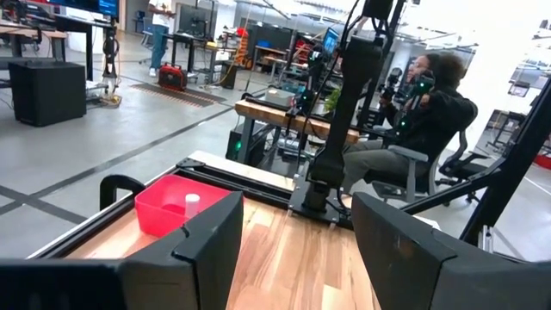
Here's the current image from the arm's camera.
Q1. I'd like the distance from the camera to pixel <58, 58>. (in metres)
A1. That's 3.279 metres.

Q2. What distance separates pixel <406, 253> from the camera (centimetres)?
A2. 6.9 centimetres.

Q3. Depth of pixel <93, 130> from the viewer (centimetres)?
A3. 294.3 centimetres, roughly.

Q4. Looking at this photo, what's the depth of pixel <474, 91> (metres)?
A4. 4.119 metres.

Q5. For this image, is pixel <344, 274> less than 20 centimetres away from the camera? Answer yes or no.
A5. no

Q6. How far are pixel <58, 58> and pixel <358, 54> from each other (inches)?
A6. 158.2 inches or so.

